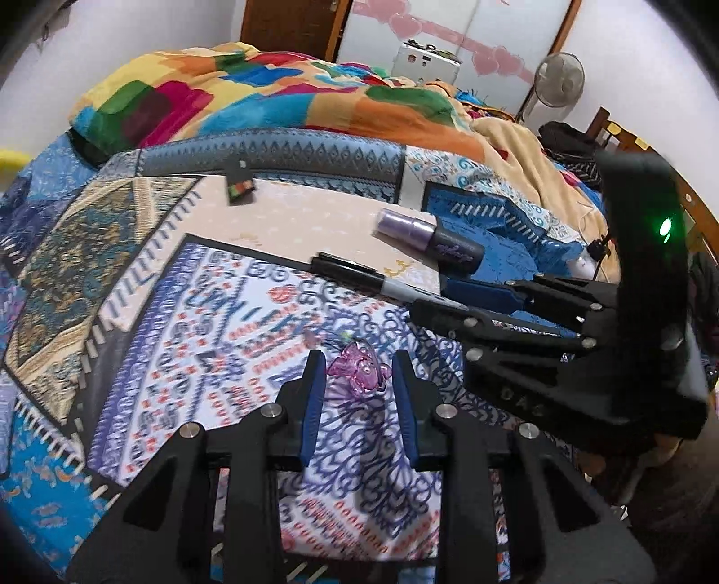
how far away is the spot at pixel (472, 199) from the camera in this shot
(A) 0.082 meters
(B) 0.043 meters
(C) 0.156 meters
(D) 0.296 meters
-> (D) 0.296 meters
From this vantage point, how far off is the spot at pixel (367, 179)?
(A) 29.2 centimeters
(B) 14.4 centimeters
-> (A) 29.2 centimeters
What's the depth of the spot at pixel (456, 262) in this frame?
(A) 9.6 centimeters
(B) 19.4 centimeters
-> (B) 19.4 centimeters
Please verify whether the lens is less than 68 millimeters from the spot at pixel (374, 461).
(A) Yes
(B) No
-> (B) No
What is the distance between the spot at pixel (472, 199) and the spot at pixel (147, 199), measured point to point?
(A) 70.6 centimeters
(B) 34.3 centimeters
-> (B) 34.3 centimeters
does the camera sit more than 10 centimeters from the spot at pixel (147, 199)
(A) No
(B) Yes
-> (B) Yes
